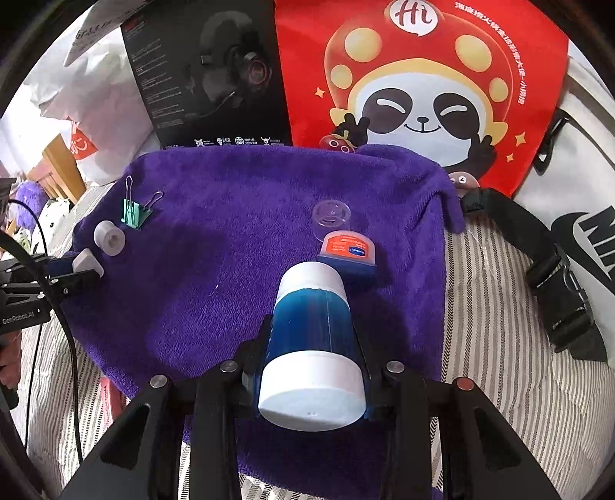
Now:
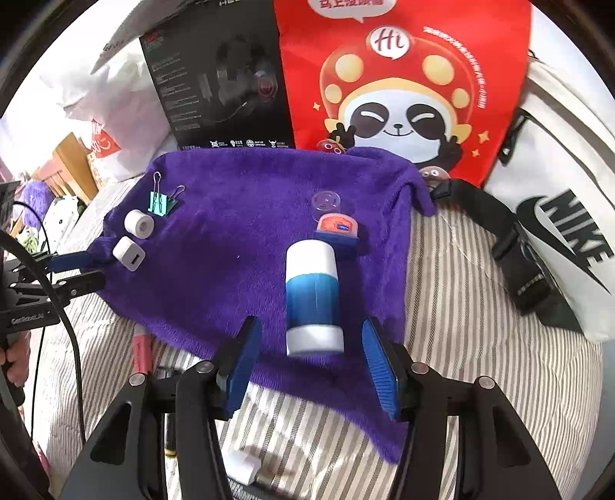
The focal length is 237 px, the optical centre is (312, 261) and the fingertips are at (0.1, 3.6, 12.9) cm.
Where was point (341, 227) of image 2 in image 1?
[355, 251]
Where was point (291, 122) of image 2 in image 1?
[287, 113]
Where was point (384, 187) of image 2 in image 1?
[406, 196]
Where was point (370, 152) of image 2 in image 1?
[387, 152]
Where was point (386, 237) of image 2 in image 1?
[410, 261]
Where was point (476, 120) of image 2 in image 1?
[514, 118]
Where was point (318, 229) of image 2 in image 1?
[322, 251]
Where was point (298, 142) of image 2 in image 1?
[296, 138]
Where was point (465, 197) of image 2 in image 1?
[499, 211]
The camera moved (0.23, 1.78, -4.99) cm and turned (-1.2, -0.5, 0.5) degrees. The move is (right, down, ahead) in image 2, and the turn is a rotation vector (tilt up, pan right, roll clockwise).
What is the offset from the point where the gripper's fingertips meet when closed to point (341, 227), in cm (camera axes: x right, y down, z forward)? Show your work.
Same point in image 1: (355, 251)
Lens distortion: small
With the camera's turn undone = (355, 251) rotated by (1.2, 0.5, -0.5) degrees = (357, 246)
Parallax in y = 246 - 227 = 19 px
Pixels from centre = 246 - 261 = -15 px
Depth = (focal length * move down - pixels from centre * move ahead) / parallax = (237 * 1.78 - (-15) * (-4.99)) / 19 = (421.86 - 74.85) / 19 = 347.01 / 19 = 18.3 cm
Right of the camera = (x - centre x) * depth / focal length = (341 - 312) * 18.3 / 237 = 2.2 cm
Down from the camera = (y - centre y) * depth / focal length = (227 - 261) * 18.3 / 237 = -2.6 cm
Offset = (right, down, depth) - fingertips = (2.2, -2.6, 18.3) - (0.1, 3.6, 12.9) = (2.1, -6.2, 5.4) cm
If I closed now, would that point be between the fingertips? no
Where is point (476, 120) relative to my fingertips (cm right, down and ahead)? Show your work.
Same point in image 1: (514, 118)
Lens distortion: too large to triangulate
Estimated depth: about 15.2 cm
Right of the camera: about 15.4 cm
Down from the camera: about -13.3 cm
Offset = (right, down, depth) - fingertips = (15.4, -13.3, 15.2) - (0.1, 3.6, 12.9) = (15.3, -16.9, 2.3) cm
If I closed now, would that point be between the fingertips? no
